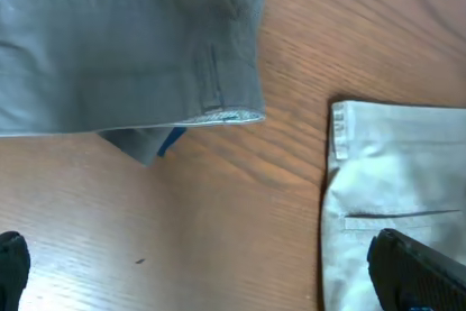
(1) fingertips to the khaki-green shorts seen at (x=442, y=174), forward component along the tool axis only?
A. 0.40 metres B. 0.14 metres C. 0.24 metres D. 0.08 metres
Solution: C
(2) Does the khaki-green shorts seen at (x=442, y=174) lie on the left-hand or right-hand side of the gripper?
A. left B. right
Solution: B
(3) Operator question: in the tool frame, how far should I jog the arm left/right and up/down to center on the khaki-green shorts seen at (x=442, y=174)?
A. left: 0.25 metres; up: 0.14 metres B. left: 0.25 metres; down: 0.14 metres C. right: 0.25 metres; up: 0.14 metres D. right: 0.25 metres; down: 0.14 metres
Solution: D
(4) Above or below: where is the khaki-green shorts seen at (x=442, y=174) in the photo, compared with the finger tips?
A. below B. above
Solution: B
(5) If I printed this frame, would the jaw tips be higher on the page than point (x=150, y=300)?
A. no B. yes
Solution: B
